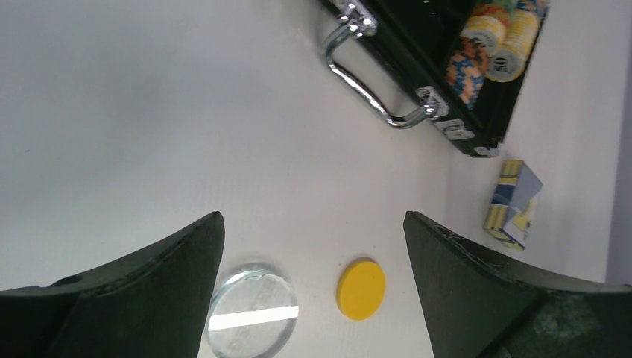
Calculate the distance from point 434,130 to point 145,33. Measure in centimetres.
~25.2 centimetres
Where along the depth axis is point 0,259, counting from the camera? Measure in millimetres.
The depth is 148 millimetres.
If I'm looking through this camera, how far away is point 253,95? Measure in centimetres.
It's 21.1 centimetres away.
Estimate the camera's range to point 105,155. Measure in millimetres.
It's roughly 168 millimetres from the lens.
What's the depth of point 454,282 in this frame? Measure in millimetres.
Its depth is about 96 millimetres.
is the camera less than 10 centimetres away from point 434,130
nope
